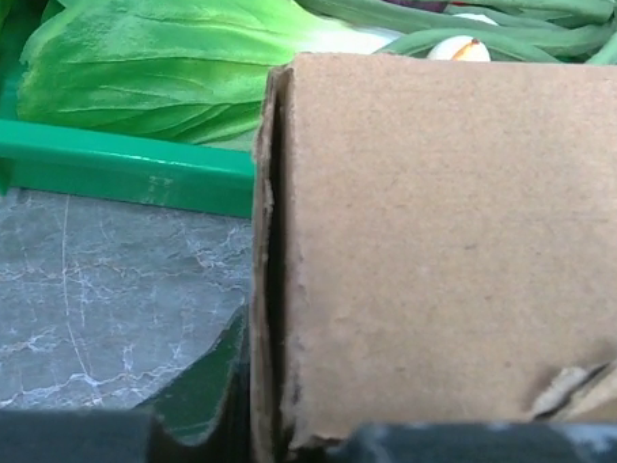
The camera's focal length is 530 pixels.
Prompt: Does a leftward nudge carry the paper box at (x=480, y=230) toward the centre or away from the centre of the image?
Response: toward the centre

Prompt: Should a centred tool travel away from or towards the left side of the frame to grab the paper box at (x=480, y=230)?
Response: away from

